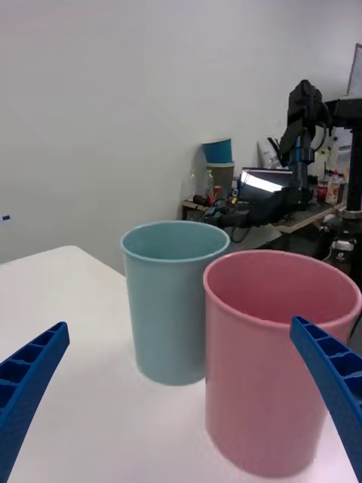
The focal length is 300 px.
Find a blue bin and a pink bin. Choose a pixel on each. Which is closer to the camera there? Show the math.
Blue bin: at (173, 302), depth ≈ 40.5 cm
Pink bin: at (275, 362), depth ≈ 27.1 cm
Comparison: 27.1 < 40.5
Closer to the camera: pink bin
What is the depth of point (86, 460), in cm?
36.1
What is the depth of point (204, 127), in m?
1.97
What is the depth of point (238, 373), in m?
0.30
